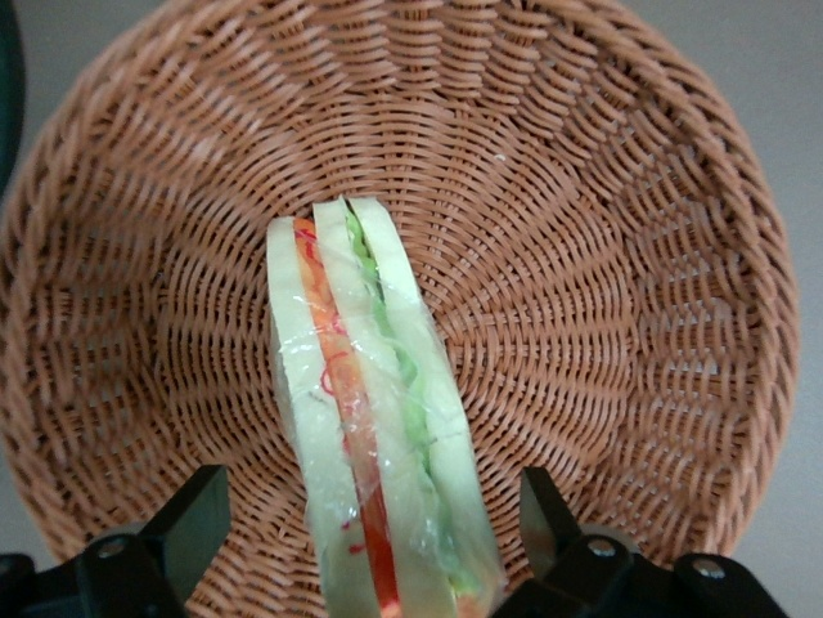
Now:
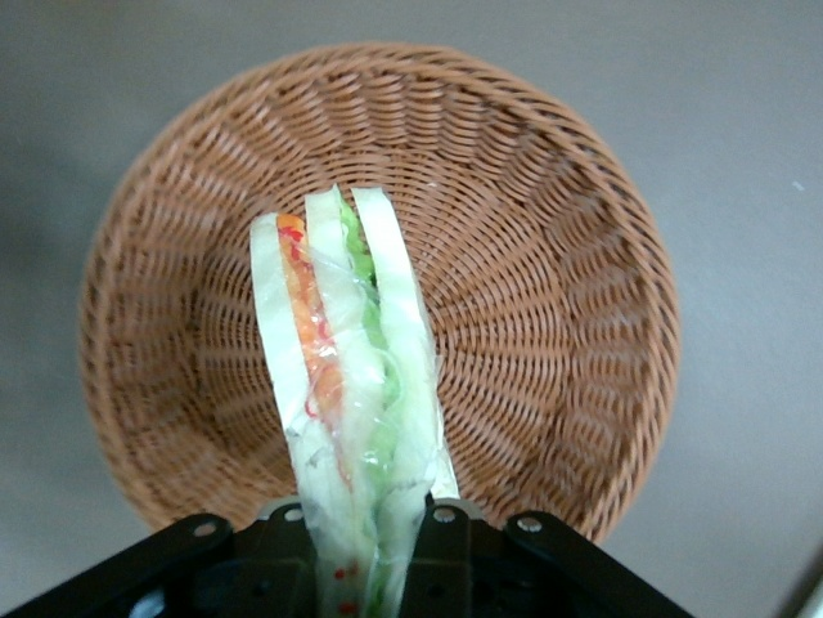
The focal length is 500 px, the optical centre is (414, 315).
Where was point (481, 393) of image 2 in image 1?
[514, 429]
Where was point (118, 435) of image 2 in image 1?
[25, 411]
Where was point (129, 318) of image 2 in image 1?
[71, 255]
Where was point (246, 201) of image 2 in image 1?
[258, 133]
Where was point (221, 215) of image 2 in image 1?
[223, 144]
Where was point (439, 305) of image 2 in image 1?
[481, 310]
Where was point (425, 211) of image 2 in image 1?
[485, 189]
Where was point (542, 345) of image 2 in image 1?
[597, 382]
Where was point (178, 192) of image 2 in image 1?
[170, 97]
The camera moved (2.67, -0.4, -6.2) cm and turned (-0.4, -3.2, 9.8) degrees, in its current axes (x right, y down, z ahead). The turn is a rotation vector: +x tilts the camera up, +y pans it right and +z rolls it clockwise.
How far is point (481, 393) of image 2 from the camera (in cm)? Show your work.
Same point in image 1: (514, 429)
Lens distortion: small
Without the rotation = (514, 429) rotated by (0.4, 3.2, -9.8) degrees = (561, 406)
Disparity in x = 561 − 481 = 80 px
Pixels from centre = 561 − 414 = 147 px
Depth = (focal length × move right − pixels from centre × move ahead) ÷ disparity = (500 × 2.67 − 147 × (-6.2)) ÷ 80 = (1335 − (-911.4)) ÷ 80 = 2246.4 ÷ 80 = 28.1 cm
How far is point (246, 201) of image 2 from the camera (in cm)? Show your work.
Same point in image 1: (258, 133)
Lens distortion: small
Without the rotation = (258, 133) rotated by (0.4, 3.2, -9.8) degrees = (259, 159)
Disparity in y = 159 − 201 = -42 px
Pixels from centre = 159 − 315 = -156 px
Depth = (focal length × move down − pixels from centre × move ahead) ÷ disparity = (500 × (-0.4) − (-156) × (-6.2)) ÷ (-42) = (-200 − 967.2) ÷ (-42) = -1167.2 ÷ (-42) = 27.8 cm
